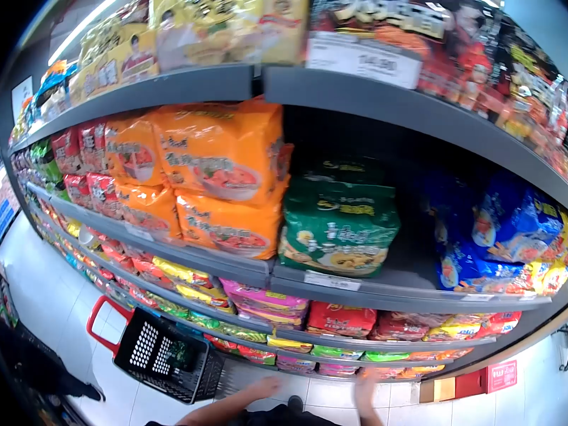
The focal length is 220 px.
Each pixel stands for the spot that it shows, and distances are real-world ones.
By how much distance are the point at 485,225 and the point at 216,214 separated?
1.606 feet

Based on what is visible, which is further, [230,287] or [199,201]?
[230,287]

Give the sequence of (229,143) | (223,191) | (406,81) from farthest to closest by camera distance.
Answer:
(223,191)
(229,143)
(406,81)

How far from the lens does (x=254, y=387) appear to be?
1.524 feet

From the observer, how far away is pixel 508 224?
8.27 inches

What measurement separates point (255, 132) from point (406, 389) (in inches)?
73.52

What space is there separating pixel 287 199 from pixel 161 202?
0.794 ft

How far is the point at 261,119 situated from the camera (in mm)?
248

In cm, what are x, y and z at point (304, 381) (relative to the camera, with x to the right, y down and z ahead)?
(10.3, 113.7, 114.6)

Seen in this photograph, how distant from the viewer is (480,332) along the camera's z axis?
477 mm

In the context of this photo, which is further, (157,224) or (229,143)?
(157,224)

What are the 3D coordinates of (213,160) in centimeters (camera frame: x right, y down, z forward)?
(-10.0, -7.4, 29.1)

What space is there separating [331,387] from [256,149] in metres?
1.52

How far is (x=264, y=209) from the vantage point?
345mm

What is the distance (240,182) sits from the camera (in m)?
0.30

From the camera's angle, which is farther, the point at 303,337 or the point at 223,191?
the point at 303,337

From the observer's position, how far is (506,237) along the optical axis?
214 mm

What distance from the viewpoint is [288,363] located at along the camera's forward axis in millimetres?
989

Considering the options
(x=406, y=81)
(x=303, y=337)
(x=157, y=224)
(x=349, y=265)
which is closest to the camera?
(x=406, y=81)

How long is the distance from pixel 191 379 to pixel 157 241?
130.9 cm

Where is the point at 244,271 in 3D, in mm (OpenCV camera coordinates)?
(-80, 116, 423)

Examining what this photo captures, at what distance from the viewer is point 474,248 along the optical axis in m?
0.28

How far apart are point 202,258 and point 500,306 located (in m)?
0.72
